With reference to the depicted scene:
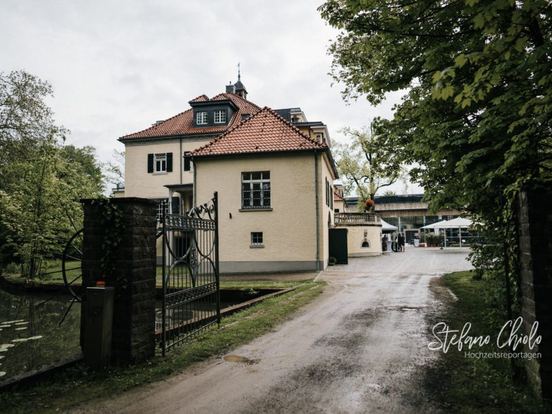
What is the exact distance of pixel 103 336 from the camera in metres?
4.59

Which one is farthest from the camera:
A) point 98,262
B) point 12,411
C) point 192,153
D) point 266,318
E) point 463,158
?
point 192,153

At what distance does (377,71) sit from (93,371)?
8161 millimetres

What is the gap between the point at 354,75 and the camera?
10.9 meters

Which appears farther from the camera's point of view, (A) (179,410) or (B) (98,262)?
(B) (98,262)

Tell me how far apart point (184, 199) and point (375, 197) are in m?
49.2

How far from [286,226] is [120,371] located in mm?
13470

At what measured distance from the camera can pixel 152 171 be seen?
1074 inches

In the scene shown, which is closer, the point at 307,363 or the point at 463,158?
the point at 307,363

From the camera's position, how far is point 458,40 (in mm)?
6352

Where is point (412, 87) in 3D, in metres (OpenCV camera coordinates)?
(3.65, -3.18, 9.48)

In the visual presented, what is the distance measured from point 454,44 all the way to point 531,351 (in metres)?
5.15

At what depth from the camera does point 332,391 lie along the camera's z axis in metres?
3.99

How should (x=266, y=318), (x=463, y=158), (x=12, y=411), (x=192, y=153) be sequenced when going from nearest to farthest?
(x=12, y=411) → (x=463, y=158) → (x=266, y=318) → (x=192, y=153)

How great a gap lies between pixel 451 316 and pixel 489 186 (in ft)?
9.56

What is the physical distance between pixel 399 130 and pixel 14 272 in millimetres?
24454

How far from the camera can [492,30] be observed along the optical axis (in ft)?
12.0

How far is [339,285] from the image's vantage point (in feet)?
40.8

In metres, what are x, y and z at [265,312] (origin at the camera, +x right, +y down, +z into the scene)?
(-0.23, 2.37, 8.09)

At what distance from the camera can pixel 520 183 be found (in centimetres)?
362

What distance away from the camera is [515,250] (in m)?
3.81

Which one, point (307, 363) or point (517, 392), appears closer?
point (517, 392)

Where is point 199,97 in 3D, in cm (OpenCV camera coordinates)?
(-620, -894, 2947)
